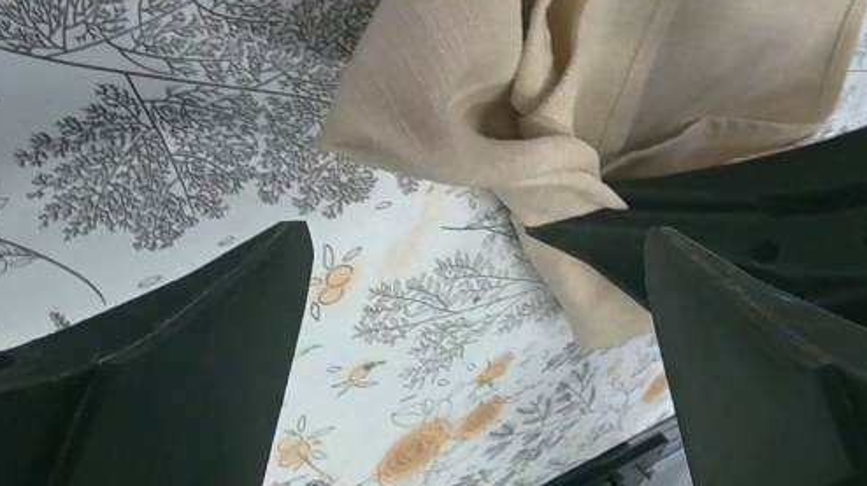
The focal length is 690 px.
Estimate depth: the tan napkin located at <637, 0>.
Approximately 9.2 in
How far do I shift left or right to line up with the tan napkin located at <637, 0>?
Right by 2.1 in
